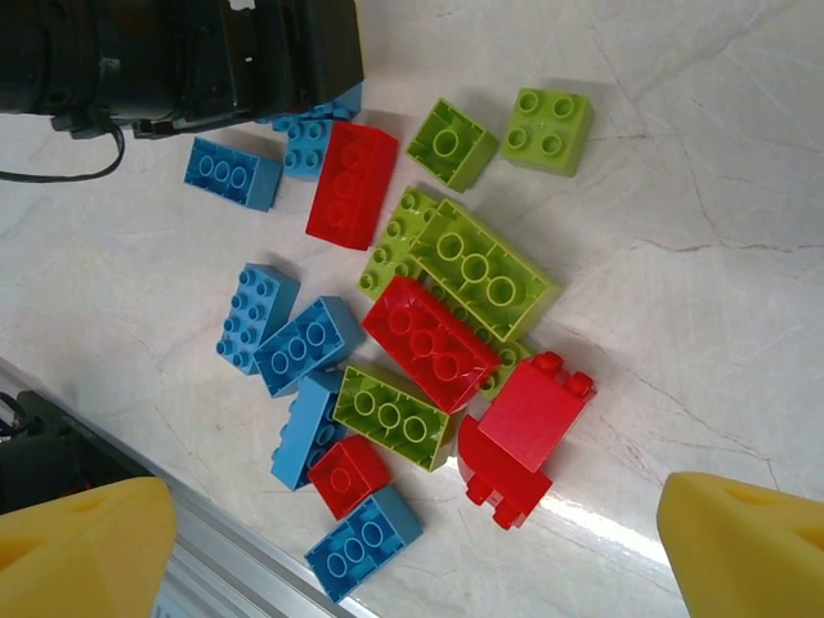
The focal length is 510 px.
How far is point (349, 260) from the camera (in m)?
0.30
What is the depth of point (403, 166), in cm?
28.0
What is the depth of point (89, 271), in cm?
43.2
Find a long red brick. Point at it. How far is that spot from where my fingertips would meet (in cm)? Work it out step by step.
Where the fingertips would meet: pixel (414, 501), depth ≈ 9.3 cm
Long red brick: pixel (431, 340), depth ≈ 24.2 cm
Ahead = object depth - fingertip depth = 24.2 - 9.3 = 14.9 cm
Right of the fingertips ≈ 1.1 cm
Down from the fingertips ≈ -2.1 cm
Total distance = √(ahead² + right² + down²) = √(14.9² + 1.1² + (-2.1)²) = 15.1 cm
